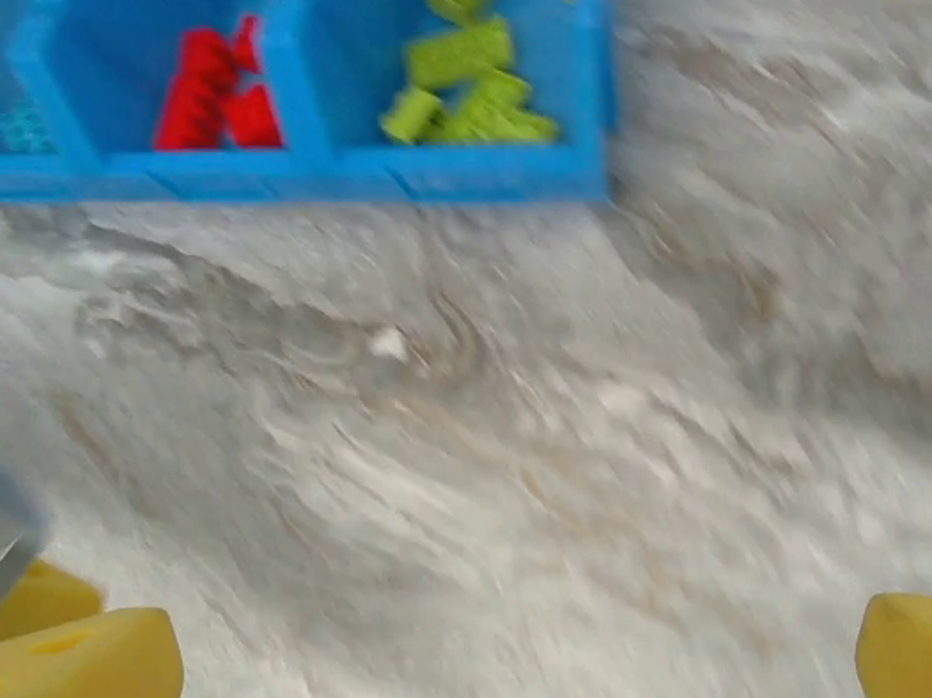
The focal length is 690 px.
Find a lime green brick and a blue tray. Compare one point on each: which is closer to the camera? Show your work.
Lime green brick: at (450, 57), depth ≈ 41.8 cm
Blue tray: at (69, 31), depth ≈ 37.7 cm
Comparison: 37.7 < 41.8
Answer: blue tray
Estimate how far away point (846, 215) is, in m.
0.351
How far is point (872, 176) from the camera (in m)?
0.354
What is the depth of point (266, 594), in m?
0.361
